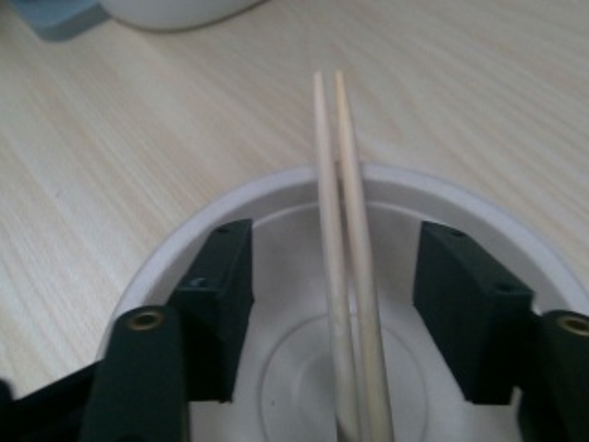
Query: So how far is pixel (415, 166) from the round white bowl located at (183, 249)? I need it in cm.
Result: 11.1 centimetres
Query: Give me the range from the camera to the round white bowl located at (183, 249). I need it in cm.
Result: 11.0 centimetres
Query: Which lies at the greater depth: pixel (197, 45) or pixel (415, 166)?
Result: pixel (197, 45)
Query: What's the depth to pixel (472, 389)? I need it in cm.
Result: 7.3 centimetres
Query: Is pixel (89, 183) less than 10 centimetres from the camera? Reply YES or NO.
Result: NO
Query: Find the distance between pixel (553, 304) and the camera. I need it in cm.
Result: 10.9 centimetres
